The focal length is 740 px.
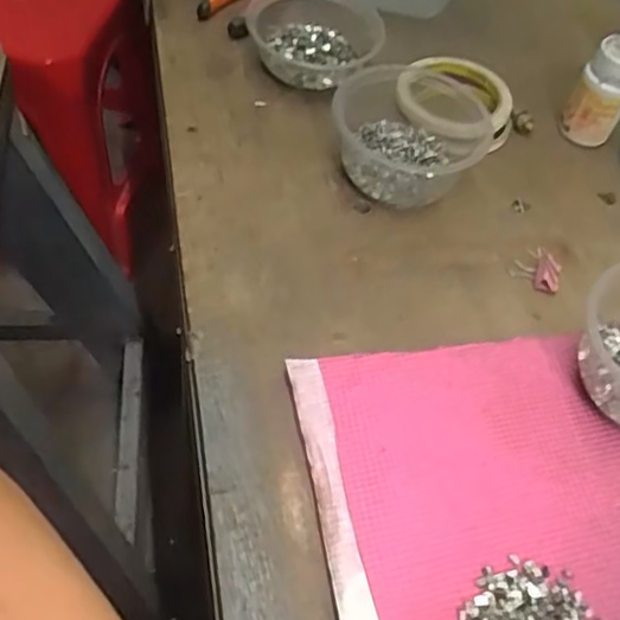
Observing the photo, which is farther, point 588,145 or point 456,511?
point 588,145

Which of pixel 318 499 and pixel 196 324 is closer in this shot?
pixel 318 499

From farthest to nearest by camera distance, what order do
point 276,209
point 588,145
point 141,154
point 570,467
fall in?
point 141,154
point 588,145
point 276,209
point 570,467

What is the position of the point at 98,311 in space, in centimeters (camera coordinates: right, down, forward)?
(-29.3, 0.1, 102.6)

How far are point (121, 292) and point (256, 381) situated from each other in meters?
0.577

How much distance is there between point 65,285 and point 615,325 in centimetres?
71.4

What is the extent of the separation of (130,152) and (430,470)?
3.807 ft

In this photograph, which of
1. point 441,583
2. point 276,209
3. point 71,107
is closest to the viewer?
point 441,583

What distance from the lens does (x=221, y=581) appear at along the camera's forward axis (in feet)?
1.282

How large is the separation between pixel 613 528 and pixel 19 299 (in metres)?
0.875

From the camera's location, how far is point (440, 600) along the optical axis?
1.269 ft

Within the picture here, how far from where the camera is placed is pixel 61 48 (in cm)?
104.7

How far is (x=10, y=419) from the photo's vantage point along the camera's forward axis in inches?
24.22

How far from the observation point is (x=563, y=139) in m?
0.630

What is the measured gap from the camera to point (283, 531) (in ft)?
1.343

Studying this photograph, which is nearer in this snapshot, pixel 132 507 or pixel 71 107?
pixel 132 507

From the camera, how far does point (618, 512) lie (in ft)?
1.414

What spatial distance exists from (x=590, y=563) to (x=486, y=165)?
0.313 m

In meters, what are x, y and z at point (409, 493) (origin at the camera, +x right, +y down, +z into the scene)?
(0.056, 0.104, 0.420)

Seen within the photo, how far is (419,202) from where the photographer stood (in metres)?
0.557

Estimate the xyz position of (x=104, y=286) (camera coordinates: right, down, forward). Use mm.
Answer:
(-271, -31, 977)

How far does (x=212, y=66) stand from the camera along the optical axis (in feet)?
2.029

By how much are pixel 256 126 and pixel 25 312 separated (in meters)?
0.617
